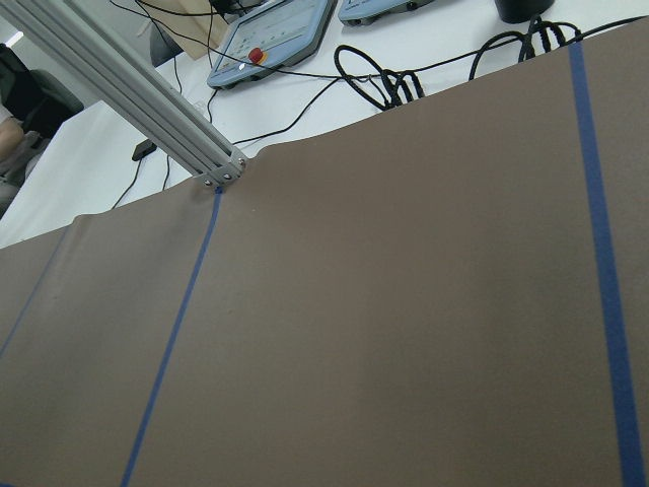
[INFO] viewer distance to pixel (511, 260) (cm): 32.7
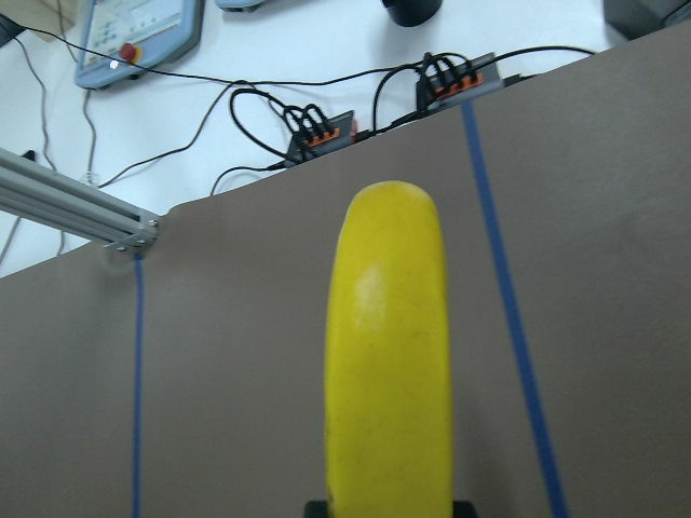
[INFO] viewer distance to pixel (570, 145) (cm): 37.9
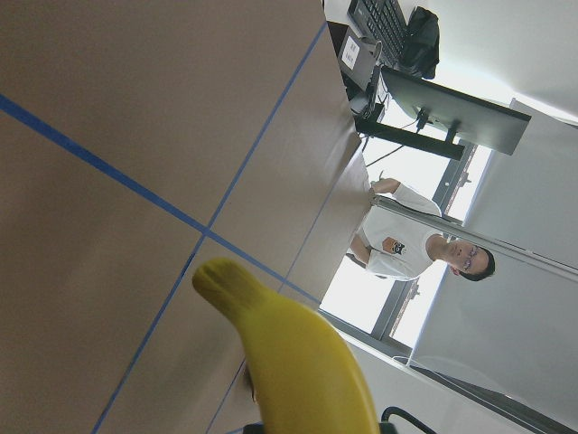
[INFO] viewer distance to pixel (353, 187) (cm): 117.1
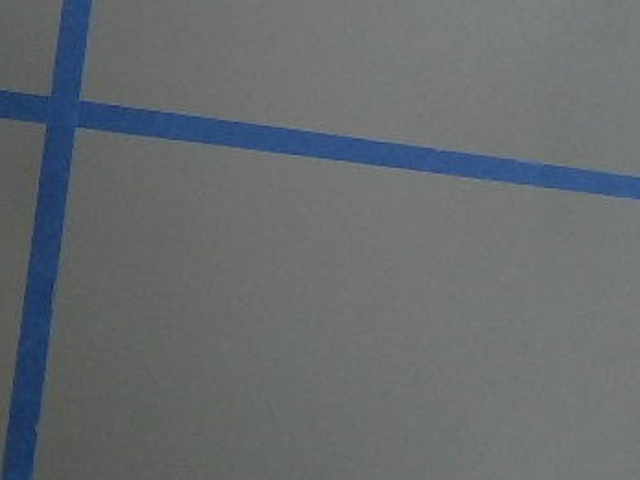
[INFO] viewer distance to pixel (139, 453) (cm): 31.6
